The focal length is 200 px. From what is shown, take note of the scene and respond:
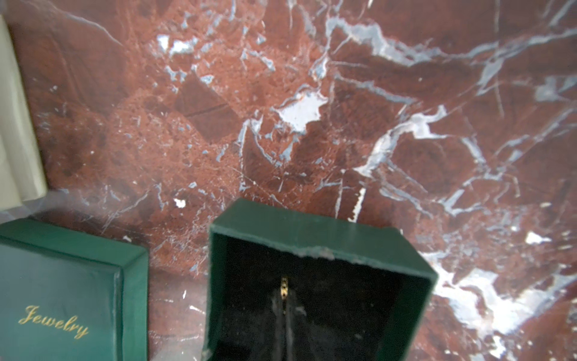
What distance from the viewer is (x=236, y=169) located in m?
0.10

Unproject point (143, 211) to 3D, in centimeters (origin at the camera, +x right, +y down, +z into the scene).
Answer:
(-7.8, 1.6, 11.5)

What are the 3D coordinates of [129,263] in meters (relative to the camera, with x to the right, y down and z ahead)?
(-0.079, 0.040, 0.106)

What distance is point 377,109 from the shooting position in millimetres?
90

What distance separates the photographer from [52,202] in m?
0.12

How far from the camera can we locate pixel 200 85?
0.10 m

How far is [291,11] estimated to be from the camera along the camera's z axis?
0.09 m

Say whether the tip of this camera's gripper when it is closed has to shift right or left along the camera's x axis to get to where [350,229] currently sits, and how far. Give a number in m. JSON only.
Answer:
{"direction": "right", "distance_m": 0.031}

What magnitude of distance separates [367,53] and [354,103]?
0.061 ft

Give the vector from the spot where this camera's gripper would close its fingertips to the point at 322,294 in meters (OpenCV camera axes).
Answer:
(0.021, 0.005, 0.012)

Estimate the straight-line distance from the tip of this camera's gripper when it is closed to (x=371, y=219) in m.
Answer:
0.06

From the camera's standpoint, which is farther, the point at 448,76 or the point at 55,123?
the point at 55,123

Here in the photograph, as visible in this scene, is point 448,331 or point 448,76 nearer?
point 448,76

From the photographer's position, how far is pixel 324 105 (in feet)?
0.30

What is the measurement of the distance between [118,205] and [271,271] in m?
0.09

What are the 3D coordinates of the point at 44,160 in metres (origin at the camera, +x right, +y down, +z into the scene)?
(-0.136, -0.011, 0.116)

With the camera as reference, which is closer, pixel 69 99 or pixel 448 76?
pixel 448 76

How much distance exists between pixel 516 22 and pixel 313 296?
138 millimetres

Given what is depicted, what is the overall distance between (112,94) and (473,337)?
22.0cm

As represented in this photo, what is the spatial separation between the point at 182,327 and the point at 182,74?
5.44 inches

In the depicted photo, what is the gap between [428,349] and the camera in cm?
11.1

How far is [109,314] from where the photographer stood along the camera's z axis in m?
0.11

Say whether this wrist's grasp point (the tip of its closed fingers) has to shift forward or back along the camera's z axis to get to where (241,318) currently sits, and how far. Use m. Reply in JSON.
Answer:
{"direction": "forward", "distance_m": 0.021}

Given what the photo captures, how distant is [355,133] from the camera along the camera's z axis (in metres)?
0.09

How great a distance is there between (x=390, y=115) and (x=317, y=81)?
3.5 centimetres
